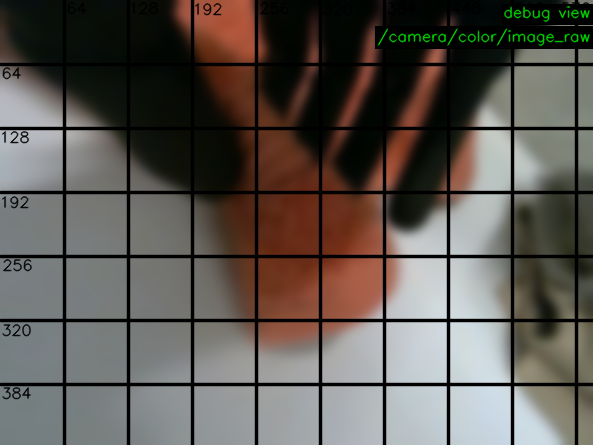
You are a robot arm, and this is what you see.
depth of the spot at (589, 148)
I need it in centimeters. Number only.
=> 49.9
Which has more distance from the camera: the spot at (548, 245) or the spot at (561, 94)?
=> spot at (561, 94)
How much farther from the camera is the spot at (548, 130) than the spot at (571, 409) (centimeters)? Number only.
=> 34.7
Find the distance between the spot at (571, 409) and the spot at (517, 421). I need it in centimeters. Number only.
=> 3.0
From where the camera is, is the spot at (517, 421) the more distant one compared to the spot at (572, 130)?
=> No.
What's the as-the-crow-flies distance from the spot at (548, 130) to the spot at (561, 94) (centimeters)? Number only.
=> 5.0
